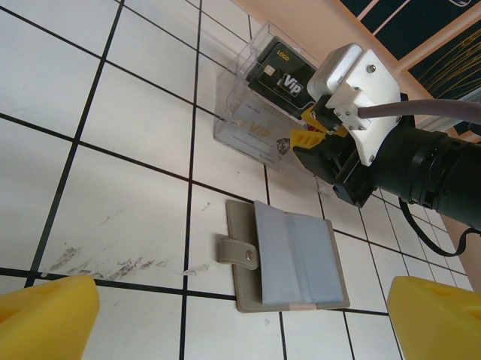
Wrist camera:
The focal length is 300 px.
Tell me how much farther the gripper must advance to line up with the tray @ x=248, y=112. ~0.236 metres
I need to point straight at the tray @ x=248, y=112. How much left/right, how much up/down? 0.007 metres right, 0.000 metres up
